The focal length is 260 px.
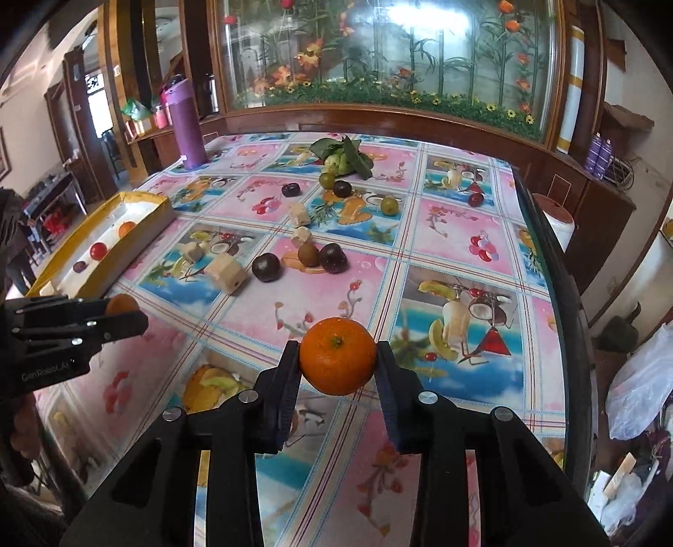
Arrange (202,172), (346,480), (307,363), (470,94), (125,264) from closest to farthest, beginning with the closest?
(307,363) < (346,480) < (125,264) < (202,172) < (470,94)

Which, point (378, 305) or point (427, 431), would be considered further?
point (378, 305)

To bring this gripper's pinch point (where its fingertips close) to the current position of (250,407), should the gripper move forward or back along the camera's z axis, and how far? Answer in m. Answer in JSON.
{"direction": "back", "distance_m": 0.057}

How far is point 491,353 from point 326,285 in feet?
0.53

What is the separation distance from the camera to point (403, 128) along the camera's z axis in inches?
40.56

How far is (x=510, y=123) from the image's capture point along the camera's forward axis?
83.6cm

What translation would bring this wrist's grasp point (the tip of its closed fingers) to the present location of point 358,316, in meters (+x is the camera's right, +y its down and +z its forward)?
(0.019, -0.007, 0.087)

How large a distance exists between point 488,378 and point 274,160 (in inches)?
19.97

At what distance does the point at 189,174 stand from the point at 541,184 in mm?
1453

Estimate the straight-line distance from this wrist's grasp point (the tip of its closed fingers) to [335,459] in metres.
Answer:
0.08

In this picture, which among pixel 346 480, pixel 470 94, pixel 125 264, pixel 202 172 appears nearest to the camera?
pixel 346 480

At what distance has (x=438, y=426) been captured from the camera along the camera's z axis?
2.46 inches

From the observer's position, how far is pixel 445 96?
2.978 feet

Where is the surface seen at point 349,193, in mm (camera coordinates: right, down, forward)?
(21, -123, 351)

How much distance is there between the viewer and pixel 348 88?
103.4 centimetres

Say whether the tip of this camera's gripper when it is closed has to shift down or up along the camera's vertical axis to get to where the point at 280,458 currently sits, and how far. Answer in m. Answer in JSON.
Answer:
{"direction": "down", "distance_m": 0.080}

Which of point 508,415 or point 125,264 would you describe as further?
point 125,264

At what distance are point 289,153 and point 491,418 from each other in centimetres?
54.1

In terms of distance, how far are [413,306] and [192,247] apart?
24.3 cm

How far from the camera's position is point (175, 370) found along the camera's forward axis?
18.0cm

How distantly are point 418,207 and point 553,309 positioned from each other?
220 millimetres

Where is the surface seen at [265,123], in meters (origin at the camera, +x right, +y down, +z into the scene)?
(-0.389, -0.886, 1.226)

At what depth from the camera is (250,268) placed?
0.26 meters

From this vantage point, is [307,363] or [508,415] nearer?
[508,415]

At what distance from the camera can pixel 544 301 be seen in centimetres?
21.3

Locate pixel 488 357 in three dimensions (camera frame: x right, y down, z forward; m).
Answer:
(0.127, 0.063, 0.180)

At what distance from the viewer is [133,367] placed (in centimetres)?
17.8
